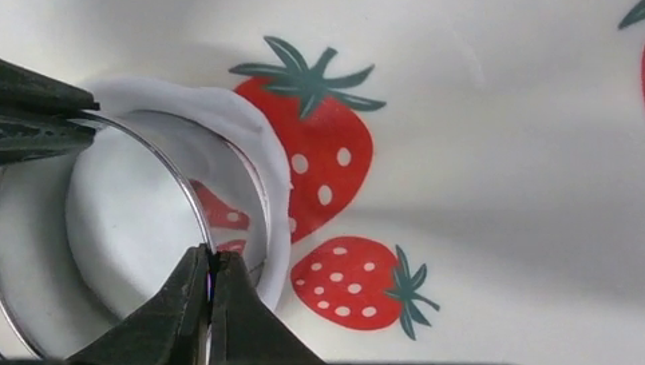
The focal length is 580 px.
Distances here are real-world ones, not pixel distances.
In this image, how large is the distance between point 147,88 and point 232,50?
2.9 centimetres

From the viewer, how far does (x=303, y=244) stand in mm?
188

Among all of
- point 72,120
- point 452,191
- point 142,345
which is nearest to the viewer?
point 142,345

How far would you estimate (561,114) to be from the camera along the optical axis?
156mm

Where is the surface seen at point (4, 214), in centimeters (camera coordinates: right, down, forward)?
(-9.8, 1.0, 16.7)

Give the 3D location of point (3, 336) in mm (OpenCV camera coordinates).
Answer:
(-149, 72, 252)

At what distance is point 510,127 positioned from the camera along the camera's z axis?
16.0cm

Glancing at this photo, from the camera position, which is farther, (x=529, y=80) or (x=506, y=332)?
(x=506, y=332)

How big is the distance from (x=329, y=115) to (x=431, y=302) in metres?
0.065

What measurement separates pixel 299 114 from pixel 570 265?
86 mm

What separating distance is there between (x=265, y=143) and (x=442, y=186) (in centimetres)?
5.3

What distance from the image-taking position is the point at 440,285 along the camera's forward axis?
17.9 cm

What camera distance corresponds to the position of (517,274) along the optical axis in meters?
0.172

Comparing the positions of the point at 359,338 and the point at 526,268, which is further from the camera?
the point at 359,338

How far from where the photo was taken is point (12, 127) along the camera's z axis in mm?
122

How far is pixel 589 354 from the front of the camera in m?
0.173

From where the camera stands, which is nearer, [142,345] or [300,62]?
[142,345]

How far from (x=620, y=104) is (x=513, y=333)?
70mm

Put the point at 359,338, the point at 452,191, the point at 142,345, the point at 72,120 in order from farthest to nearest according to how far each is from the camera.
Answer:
1. the point at 359,338
2. the point at 452,191
3. the point at 72,120
4. the point at 142,345

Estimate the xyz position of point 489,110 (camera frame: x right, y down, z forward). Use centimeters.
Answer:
(4.3, -1.9, 16.1)

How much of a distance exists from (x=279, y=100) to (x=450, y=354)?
94 millimetres

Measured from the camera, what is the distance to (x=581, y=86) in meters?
0.153

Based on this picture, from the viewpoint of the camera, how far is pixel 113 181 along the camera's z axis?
0.178 meters
